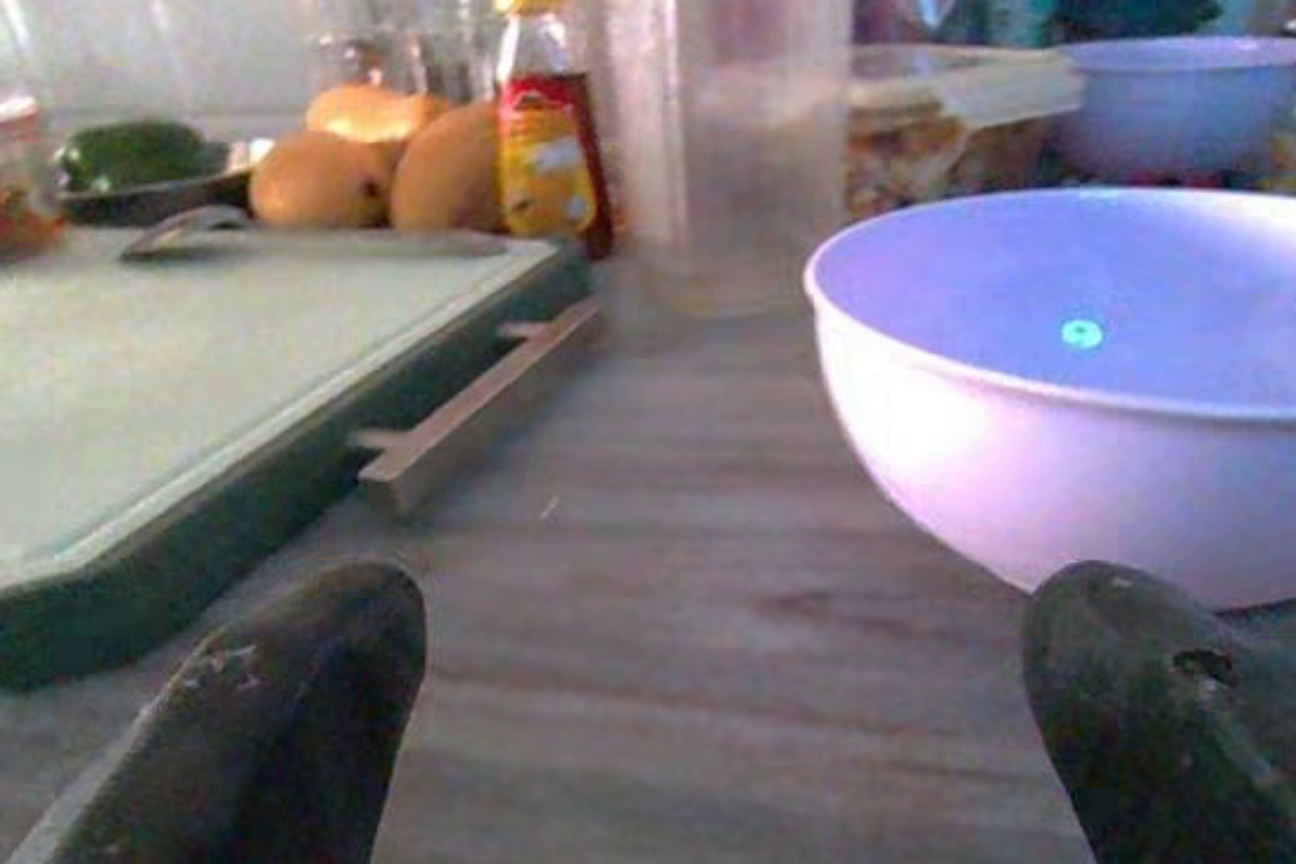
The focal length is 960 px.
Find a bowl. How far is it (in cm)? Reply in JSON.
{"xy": [1076, 369], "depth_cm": 24.0}
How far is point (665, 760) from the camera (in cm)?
17.0
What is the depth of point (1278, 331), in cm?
22.2
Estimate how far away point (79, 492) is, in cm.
22.7
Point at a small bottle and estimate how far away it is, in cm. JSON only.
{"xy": [554, 193], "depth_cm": 42.1}
